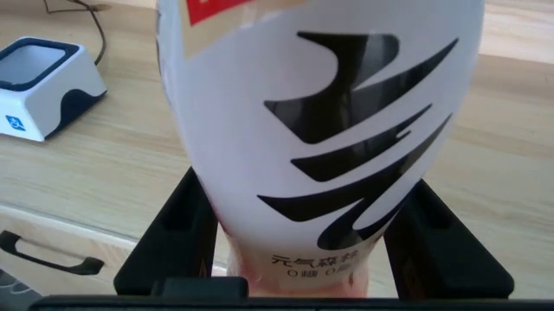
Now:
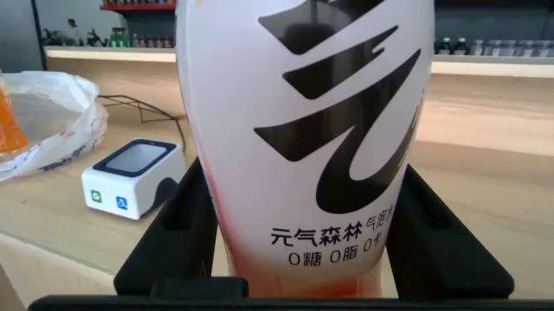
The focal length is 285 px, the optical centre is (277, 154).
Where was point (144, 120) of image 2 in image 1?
[50, 10]
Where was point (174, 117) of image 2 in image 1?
[90, 6]
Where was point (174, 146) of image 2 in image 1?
[76, 48]
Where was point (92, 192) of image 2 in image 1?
out of view
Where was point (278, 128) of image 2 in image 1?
moved
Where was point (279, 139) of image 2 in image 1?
moved
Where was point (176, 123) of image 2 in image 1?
[92, 16]
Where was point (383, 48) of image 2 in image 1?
moved
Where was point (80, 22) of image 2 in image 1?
out of view
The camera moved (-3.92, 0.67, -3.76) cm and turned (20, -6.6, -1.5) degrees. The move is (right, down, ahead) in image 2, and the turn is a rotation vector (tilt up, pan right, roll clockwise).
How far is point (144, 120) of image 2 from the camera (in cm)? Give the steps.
Same point in image 1: (50, 10)
Lens distortion: small
Without the rotation = (50, 10) rotated by (-20, 6.6, 1.5) degrees = (120, 122)
Parallax in x = 120 - 144 = -24 px
Pixels from centre = 120 - 277 = -157 px
Depth = (focal length × move right - pixels from centre × move ahead) / parallax = (285 × (-3.92) - (-157) × (-3.76)) / (-24) = (-1117.2 - 590.32) / (-24) = -1707.52 / (-24) = 71.1 cm
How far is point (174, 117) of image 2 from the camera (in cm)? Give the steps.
Same point in image 1: (90, 6)
Lens distortion: small
Without the rotation = (90, 6) rotated by (-20, 6.6, 1.5) degrees = (152, 118)
Parallax in x = 152 - 174 = -22 px
Pixels from centre = 152 - 277 = -125 px
Depth = (focal length × move right - pixels from centre × move ahead) / parallax = (285 × (-3.92) - (-125) × (-3.76)) / (-22) = (-1117.2 - 470) / (-22) = -1587.2 / (-22) = 72.1 cm
